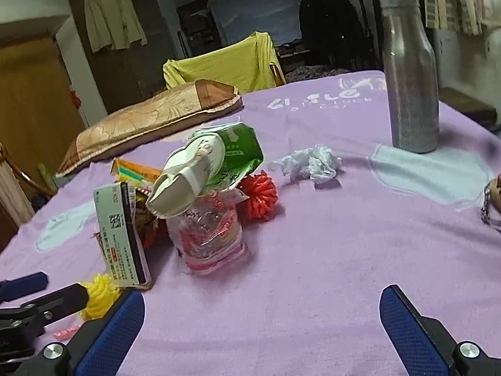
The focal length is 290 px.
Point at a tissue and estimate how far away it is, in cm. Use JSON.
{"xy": [316, 163], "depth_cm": 34.8}
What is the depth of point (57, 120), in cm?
202.5
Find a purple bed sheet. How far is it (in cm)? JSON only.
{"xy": [261, 371], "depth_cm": 16.4}
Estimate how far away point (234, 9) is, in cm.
427.9
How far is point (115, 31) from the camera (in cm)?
191.2
